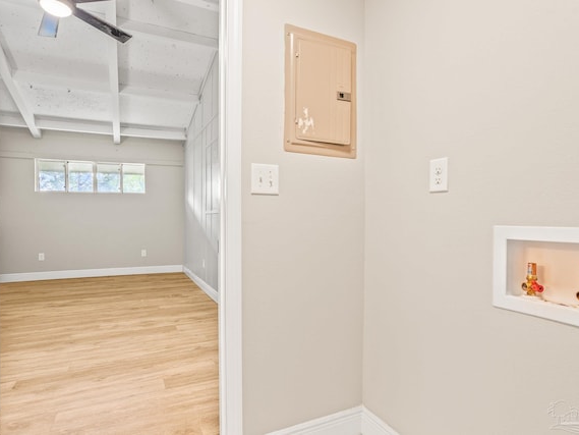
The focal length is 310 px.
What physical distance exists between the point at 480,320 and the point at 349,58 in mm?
1259

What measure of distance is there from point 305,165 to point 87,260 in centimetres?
555

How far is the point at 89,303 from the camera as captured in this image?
3.82 meters

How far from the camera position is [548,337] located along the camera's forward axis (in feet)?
3.00

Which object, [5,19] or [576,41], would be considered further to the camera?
[5,19]

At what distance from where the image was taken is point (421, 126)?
128 centimetres

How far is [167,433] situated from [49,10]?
2964 mm

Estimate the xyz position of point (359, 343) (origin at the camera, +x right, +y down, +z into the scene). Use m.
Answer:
(0.35, 0.64, 1.57)

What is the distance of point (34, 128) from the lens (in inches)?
189

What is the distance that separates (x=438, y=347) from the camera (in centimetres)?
122

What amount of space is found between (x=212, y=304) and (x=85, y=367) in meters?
1.78

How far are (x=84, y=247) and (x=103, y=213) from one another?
0.67 meters

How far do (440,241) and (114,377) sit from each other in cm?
219

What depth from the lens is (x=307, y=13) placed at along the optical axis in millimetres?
1427

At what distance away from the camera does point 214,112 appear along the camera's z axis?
3923 millimetres

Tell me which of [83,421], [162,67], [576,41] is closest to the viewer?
[576,41]

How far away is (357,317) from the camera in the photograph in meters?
1.56

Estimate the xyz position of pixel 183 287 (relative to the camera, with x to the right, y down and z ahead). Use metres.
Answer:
(-1.64, 1.09, 4.72)

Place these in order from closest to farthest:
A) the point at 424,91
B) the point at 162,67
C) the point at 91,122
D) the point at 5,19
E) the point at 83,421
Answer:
the point at 424,91, the point at 83,421, the point at 5,19, the point at 162,67, the point at 91,122

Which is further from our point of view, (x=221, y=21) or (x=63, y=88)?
(x=63, y=88)

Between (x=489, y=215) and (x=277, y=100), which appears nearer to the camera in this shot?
(x=489, y=215)

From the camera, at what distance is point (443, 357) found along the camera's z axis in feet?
3.93

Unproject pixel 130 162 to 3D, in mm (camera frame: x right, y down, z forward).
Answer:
(-3020, -1043, 5755)
